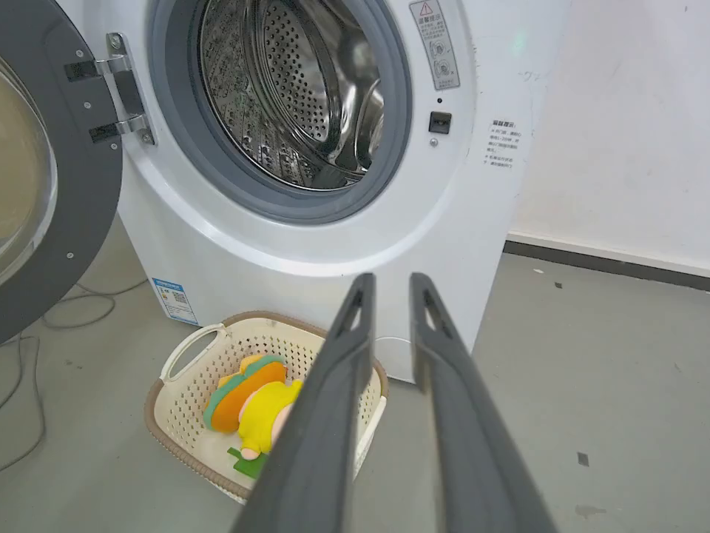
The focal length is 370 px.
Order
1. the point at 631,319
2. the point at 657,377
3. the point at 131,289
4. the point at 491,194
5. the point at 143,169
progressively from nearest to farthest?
the point at 491,194 < the point at 143,169 < the point at 657,377 < the point at 631,319 < the point at 131,289

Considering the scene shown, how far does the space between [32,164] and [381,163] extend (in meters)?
0.391

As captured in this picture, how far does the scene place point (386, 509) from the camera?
0.514m

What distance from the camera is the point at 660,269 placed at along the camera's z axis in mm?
848

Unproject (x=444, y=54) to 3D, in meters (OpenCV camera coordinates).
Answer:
(0.086, -0.206, 0.342)

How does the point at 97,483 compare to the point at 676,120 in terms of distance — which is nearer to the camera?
the point at 97,483

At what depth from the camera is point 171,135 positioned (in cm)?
51.6

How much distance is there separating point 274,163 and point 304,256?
33.4cm

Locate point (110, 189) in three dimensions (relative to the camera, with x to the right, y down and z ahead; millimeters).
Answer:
(-324, -102, 501)

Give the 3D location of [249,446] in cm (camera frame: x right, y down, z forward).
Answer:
(-15.1, 25.9, 53.3)

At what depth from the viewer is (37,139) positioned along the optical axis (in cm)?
41.3

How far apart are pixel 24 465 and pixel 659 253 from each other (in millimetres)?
1342

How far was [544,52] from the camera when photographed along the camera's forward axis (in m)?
0.297

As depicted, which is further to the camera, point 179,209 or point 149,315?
point 149,315

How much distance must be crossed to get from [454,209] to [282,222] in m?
0.254

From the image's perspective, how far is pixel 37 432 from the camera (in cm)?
62.3

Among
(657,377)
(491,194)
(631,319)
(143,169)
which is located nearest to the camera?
(491,194)

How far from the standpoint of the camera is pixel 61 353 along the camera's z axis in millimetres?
758

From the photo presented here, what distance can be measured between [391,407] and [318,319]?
20.6 centimetres

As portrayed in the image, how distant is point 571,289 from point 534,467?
493mm

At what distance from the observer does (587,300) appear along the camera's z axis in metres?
0.839

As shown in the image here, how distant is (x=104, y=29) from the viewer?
45.1 centimetres

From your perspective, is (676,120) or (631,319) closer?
(676,120)
